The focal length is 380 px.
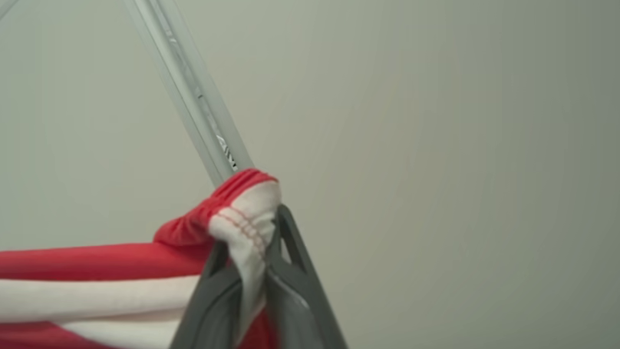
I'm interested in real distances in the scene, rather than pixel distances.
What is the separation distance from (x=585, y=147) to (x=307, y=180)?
338 mm

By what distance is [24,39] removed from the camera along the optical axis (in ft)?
2.18

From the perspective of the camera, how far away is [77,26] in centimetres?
62.9

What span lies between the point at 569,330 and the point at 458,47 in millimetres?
378

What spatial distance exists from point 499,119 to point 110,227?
645 millimetres

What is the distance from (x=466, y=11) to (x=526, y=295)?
0.36 metres

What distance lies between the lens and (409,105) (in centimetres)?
52.5

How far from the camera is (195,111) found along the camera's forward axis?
0.59 meters

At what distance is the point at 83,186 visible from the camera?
2.187ft

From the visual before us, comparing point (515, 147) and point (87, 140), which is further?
point (87, 140)

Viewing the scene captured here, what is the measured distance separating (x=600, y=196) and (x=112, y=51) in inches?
28.76

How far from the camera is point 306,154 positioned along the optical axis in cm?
56.9

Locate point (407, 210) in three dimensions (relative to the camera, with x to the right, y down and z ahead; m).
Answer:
(0.130, 0.047, 0.542)

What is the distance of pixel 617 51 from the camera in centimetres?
46.2

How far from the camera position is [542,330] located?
0.52 metres

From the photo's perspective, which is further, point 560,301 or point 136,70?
point 136,70

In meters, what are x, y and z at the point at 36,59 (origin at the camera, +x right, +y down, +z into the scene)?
(-0.525, -0.223, 0.660)

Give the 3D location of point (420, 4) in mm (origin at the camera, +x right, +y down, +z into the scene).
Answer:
(136, -215, 502)

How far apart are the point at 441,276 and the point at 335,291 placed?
5.91 inches

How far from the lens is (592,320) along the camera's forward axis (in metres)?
0.50
